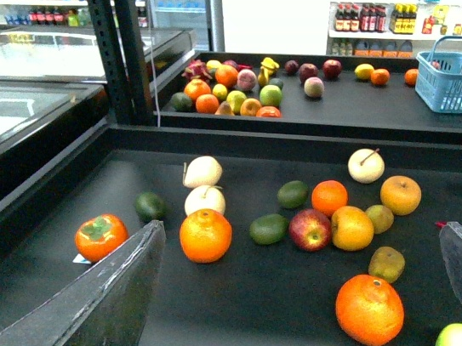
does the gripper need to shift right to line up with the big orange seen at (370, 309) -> yep
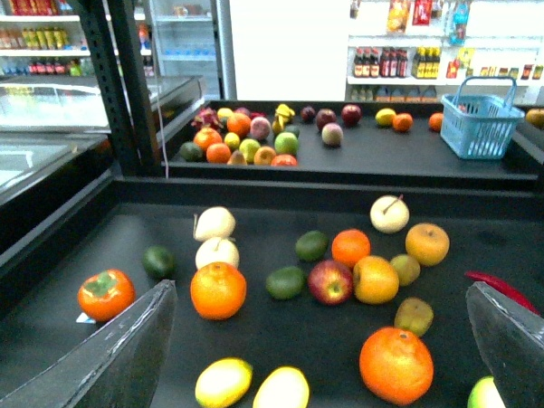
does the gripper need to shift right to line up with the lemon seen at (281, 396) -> nope
